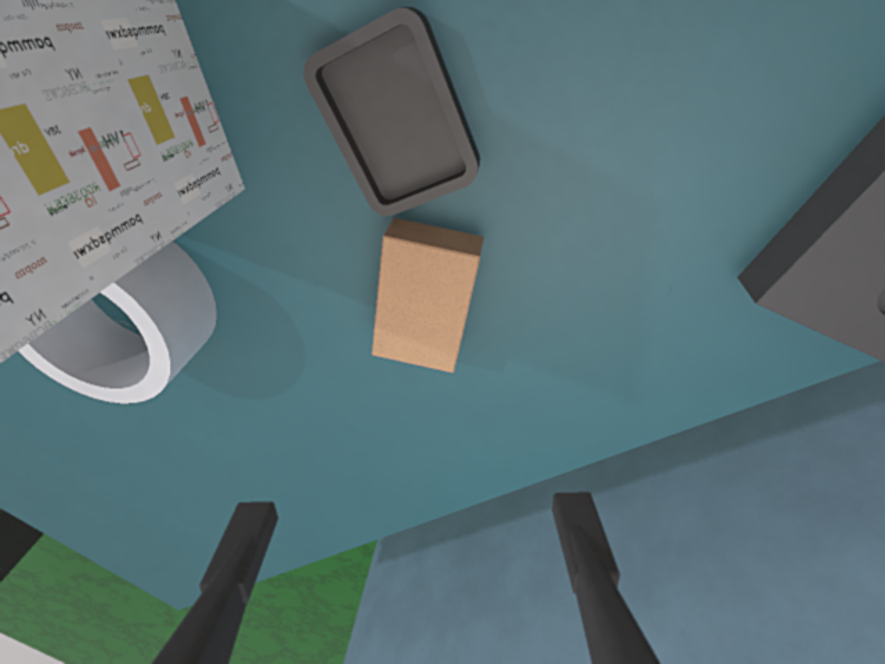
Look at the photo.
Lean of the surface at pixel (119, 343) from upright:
0°
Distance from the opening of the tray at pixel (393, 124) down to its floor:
0.8 cm
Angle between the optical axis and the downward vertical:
36°
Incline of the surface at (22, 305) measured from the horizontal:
90°
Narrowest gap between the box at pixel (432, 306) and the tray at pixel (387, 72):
0.6 cm
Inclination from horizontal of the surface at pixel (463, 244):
90°
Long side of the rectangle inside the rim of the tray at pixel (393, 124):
6.2 cm
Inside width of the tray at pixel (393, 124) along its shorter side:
4.5 cm
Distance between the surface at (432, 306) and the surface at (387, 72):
10.6 cm
